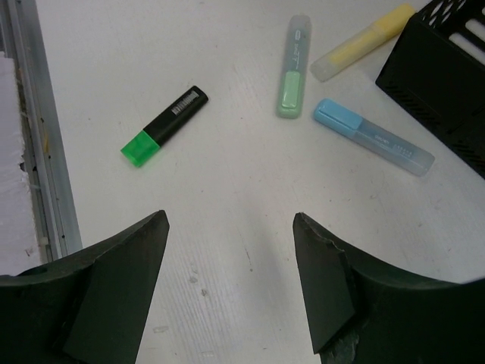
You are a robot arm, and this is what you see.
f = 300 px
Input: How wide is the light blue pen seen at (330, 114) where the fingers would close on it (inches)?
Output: 0.9
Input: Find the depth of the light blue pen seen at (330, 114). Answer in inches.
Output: 11.2
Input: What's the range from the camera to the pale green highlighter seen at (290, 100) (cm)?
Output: 29.3
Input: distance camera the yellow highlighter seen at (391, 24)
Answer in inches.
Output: 11.8
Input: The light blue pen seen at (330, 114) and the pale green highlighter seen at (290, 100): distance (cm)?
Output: 4.1
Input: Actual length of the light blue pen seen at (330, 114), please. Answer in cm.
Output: 11.7
